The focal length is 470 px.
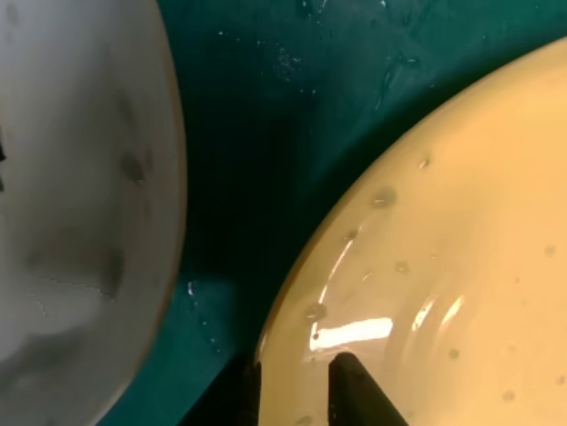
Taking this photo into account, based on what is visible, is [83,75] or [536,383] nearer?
[83,75]

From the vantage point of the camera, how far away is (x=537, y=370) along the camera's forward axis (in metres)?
0.12

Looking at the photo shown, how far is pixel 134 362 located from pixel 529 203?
0.10m

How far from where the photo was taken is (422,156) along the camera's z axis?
104 mm

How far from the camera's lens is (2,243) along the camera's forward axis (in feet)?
0.34

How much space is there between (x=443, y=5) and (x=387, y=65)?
1.7 cm

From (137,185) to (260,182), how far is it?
0.089 ft

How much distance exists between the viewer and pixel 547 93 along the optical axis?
0.10 m

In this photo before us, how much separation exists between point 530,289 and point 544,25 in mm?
63

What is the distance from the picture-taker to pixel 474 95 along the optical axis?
102mm

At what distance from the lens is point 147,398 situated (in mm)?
126

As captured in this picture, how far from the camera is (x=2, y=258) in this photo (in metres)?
0.11

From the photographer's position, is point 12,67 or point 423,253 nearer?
point 12,67

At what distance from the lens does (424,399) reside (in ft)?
0.41

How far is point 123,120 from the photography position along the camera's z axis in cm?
9.6

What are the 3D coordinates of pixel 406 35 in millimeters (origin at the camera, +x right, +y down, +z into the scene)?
(27, -38, 99)

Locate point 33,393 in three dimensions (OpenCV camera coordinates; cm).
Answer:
(-6.2, 4.5, 11.6)

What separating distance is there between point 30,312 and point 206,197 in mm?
51

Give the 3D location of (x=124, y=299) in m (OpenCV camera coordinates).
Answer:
(-0.037, 0.020, 0.108)

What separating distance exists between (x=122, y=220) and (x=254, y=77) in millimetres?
43

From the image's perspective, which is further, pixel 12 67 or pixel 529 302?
pixel 529 302
